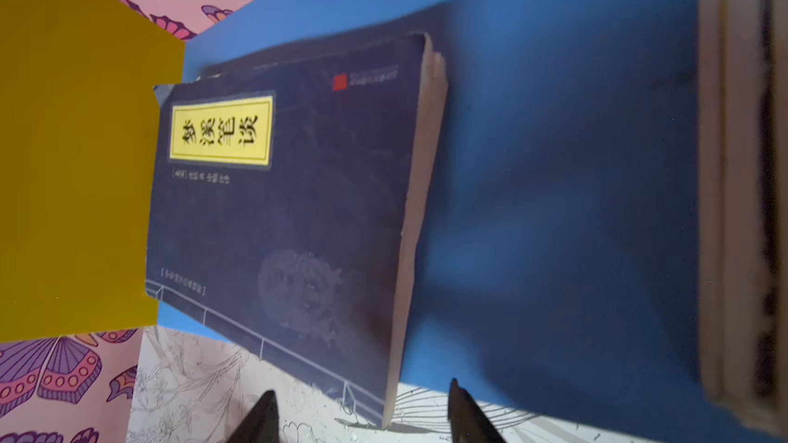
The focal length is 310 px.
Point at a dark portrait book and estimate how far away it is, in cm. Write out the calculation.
Pixel: (298, 142)
Edge pixels: (257, 354), (309, 41)
Size in the image = sqrt((309 - 257)^2 + (354 - 41)^2) = 317 px
True size: about 15.3 cm
Distance from the camera = focal length * true size / size in the image = 310 * 15.3 / 317 = 15.0 cm
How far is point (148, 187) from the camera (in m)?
0.215
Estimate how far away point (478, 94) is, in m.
0.117
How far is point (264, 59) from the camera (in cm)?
18.9
